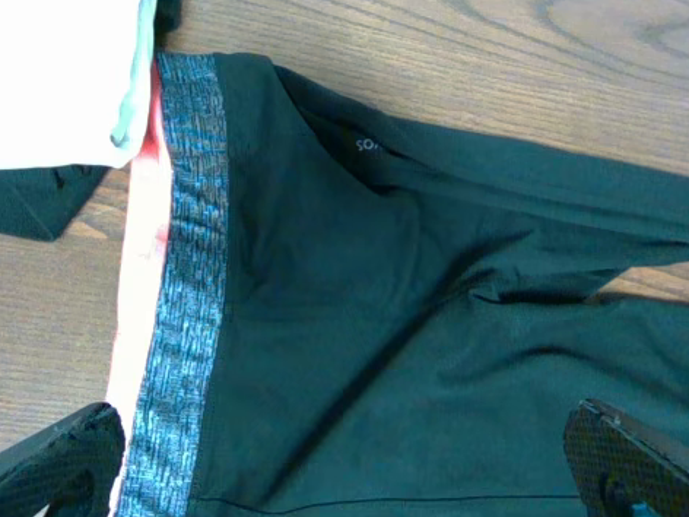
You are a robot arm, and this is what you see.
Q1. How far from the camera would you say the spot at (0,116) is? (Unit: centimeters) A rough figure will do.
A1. 23 cm

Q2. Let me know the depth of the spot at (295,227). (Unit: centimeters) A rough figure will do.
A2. 30 cm

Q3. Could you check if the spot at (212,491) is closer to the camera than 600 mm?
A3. yes

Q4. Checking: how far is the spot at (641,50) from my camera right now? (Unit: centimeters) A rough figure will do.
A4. 41 cm

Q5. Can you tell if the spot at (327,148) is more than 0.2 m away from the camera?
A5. yes

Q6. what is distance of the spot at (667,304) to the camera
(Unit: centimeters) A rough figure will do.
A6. 35 cm

